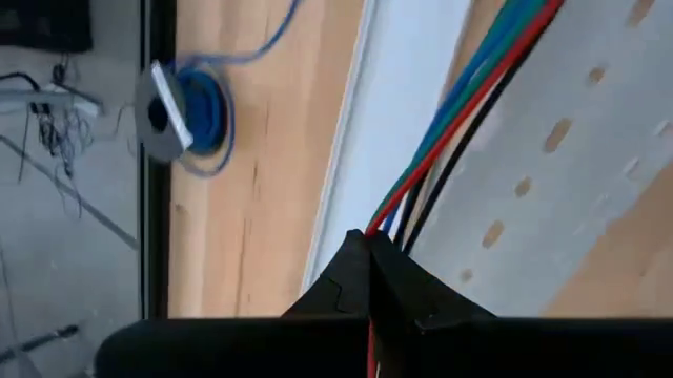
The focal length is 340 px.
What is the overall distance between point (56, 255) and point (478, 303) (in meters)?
3.775

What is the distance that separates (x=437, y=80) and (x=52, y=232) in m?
3.719

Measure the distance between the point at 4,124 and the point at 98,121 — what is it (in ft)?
5.454

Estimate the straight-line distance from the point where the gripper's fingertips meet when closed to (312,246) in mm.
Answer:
128

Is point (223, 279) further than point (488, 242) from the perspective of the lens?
Yes

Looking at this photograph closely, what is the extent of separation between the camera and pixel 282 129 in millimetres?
231

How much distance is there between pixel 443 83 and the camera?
0.553ft

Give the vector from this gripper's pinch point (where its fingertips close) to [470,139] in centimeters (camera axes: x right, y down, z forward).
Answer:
(5.4, -4.5, 5.7)

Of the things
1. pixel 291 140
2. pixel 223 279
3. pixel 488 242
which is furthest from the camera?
pixel 223 279

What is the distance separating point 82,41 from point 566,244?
2607 mm

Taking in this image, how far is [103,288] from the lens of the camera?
253.6cm

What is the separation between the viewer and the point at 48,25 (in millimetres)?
1843

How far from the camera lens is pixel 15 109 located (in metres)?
2.816

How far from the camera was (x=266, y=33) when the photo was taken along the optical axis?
0.224 metres

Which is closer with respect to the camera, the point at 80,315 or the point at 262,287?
the point at 262,287

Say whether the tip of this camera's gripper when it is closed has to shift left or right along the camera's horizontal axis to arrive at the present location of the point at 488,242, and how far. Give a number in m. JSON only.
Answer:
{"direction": "right", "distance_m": 0.065}

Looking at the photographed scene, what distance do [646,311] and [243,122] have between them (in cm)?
24.9

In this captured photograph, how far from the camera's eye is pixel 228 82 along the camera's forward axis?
252mm

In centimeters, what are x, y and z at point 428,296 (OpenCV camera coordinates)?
(1.7, 2.0, 6.6)

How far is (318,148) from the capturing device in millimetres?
217

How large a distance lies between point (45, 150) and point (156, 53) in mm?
3281

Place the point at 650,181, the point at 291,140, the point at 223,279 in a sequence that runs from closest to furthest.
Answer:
the point at 650,181 → the point at 291,140 → the point at 223,279

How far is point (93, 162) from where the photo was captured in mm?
2286

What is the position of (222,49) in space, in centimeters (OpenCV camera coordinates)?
(-8.6, -10.5, 24.9)

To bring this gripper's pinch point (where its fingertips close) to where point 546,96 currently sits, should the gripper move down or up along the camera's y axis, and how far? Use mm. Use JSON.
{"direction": "up", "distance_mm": 61}

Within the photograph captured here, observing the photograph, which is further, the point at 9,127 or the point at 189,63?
the point at 9,127

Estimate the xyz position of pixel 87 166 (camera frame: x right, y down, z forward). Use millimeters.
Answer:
(-1743, -181, 2336)
